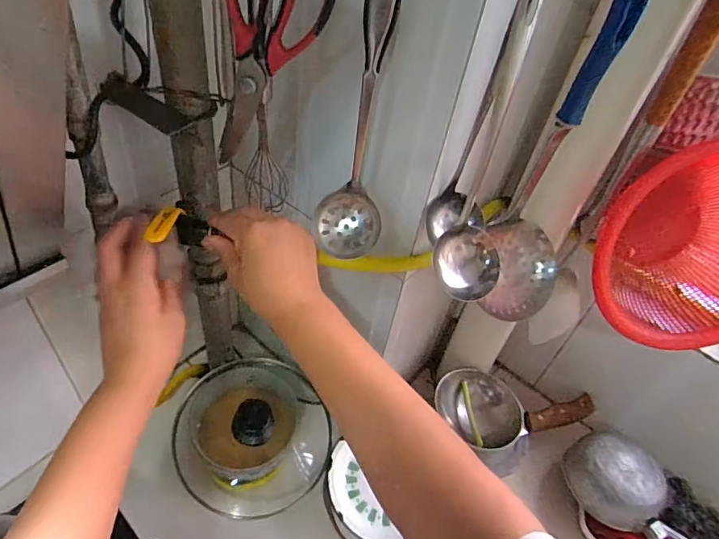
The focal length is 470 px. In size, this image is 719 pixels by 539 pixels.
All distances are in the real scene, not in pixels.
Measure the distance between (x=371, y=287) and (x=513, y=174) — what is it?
21.3cm

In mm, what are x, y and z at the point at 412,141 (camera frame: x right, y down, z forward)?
(46, -116, 420)

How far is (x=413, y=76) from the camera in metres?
0.387

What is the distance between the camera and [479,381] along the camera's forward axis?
724 millimetres

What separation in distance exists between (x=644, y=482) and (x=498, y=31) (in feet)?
2.010

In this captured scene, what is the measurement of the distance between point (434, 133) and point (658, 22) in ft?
0.693

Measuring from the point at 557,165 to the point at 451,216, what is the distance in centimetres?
14.4

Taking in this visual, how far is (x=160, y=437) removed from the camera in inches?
26.67

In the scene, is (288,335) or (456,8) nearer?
(456,8)

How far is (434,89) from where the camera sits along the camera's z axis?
382 mm

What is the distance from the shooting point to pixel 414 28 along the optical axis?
0.365m

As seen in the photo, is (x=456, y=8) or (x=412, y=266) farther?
(x=412, y=266)

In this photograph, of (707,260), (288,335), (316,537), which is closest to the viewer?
(288,335)

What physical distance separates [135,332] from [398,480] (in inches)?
8.97

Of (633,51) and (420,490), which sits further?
(633,51)

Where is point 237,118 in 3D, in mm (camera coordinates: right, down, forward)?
(-106, -130, 389)

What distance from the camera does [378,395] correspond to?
0.354m

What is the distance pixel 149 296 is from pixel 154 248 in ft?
0.139

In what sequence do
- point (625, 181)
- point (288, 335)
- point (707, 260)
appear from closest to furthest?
point (288, 335), point (625, 181), point (707, 260)

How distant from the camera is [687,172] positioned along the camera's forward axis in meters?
0.538

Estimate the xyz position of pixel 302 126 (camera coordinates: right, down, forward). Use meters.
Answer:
(-0.064, -0.158, 0.506)

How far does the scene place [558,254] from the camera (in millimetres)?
591

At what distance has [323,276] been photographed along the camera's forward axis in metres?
0.615
